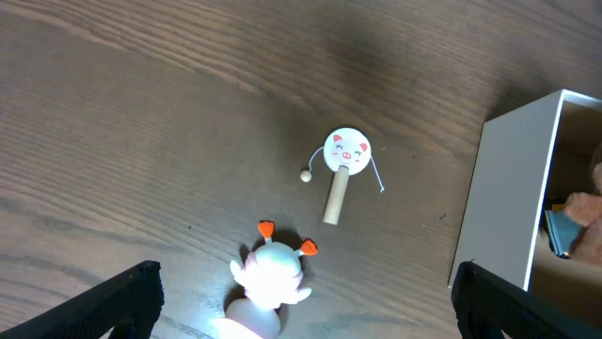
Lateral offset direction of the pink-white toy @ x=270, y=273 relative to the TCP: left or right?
left
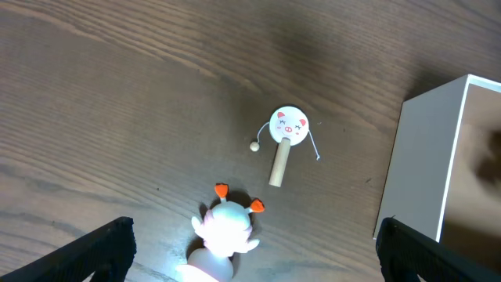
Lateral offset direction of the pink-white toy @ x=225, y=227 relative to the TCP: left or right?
left
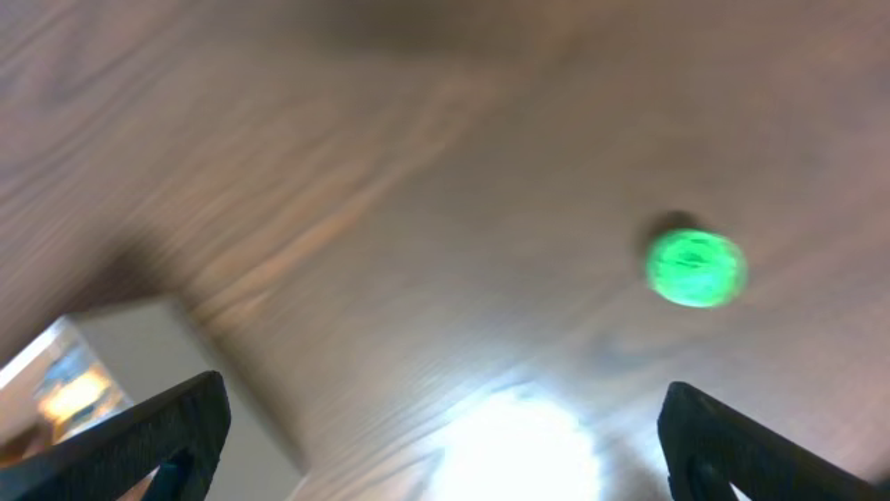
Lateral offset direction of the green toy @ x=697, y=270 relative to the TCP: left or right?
right
